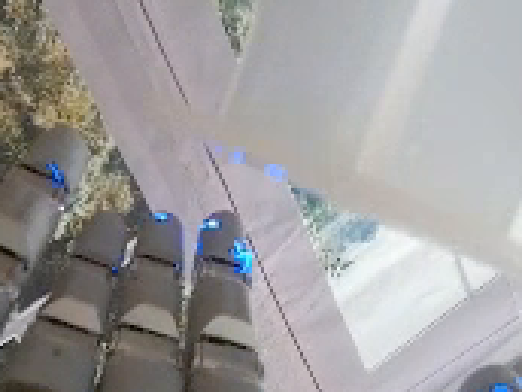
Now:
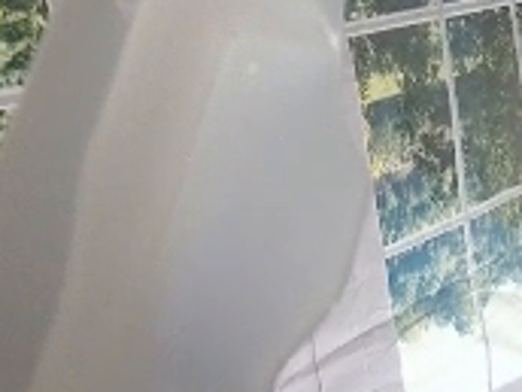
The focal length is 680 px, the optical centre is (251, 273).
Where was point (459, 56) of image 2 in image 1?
out of view
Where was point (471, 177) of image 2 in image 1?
out of view
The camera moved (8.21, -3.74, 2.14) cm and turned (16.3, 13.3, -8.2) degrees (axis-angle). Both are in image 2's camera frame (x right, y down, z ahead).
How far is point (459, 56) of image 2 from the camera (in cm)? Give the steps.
In image 1: out of view, so can't triangulate
Depth by eye ~ 69.8 cm
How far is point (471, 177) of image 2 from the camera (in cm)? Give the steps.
In image 1: out of view, so can't triangulate
Depth by eye ~ 72.9 cm
